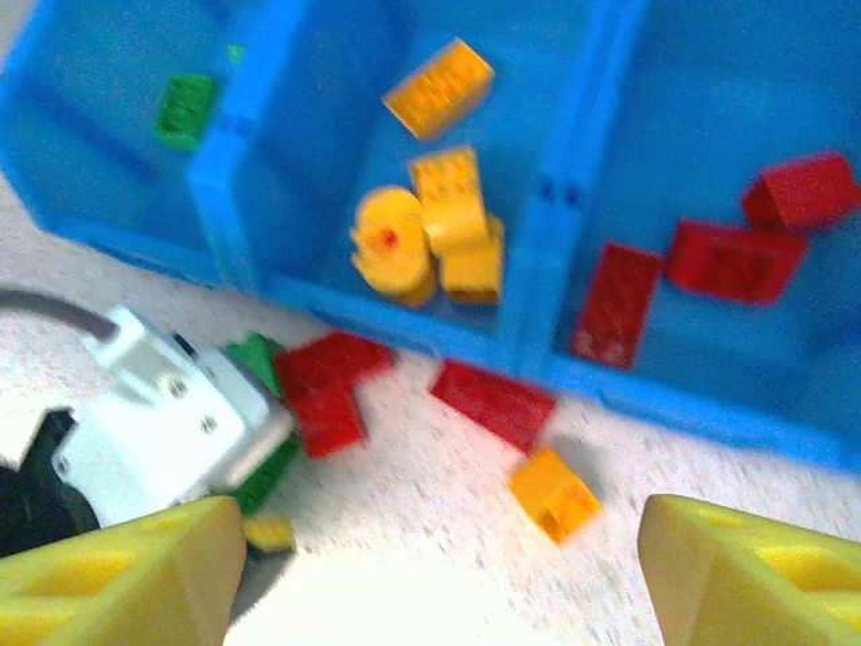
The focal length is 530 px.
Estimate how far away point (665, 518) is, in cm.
8.4
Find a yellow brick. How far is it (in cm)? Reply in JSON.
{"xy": [444, 90], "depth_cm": 32.7}
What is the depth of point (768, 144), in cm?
30.3
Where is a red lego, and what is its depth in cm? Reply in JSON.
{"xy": [611, 326], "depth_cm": 27.3}
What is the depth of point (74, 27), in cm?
29.7
